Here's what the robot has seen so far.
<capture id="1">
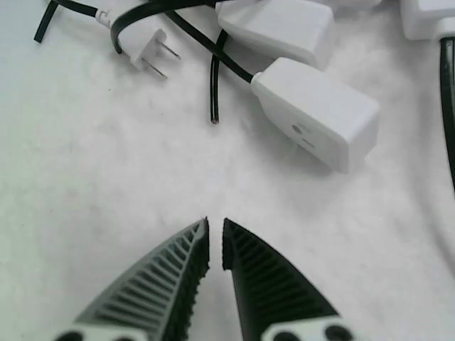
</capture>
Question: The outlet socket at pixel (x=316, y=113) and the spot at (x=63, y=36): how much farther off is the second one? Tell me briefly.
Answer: Estimated 6.8 cm.

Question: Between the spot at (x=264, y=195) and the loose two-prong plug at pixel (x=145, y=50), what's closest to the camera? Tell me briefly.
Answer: That would be the spot at (x=264, y=195).

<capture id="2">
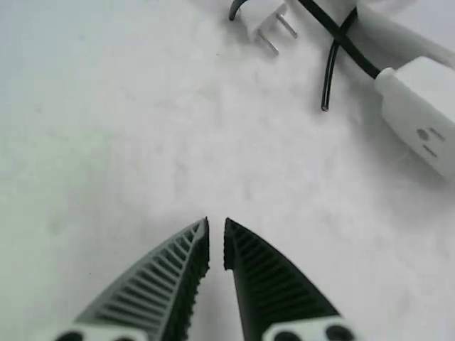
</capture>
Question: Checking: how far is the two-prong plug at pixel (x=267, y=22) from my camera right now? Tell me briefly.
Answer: The depth is 16.0 cm.

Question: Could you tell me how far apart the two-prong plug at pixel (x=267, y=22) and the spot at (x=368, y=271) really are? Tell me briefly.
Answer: Roughly 12.2 cm.

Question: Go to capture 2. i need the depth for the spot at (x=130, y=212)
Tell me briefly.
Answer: That's 15.6 cm.

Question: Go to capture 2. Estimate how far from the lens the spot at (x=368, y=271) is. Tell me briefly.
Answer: Roughly 12.7 cm.

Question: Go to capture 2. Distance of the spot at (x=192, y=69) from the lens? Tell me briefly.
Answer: About 16.7 cm.

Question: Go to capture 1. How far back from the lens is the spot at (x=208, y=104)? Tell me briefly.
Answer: About 15.2 cm from the camera.

